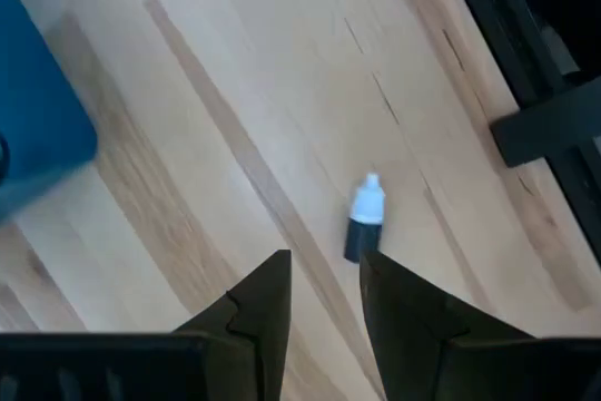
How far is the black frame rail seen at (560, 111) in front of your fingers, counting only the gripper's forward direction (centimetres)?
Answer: 7.8
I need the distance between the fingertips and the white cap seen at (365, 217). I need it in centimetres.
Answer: 8.6
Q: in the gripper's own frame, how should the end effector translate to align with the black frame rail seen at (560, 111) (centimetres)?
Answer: right by 11.5 / up by 3.9
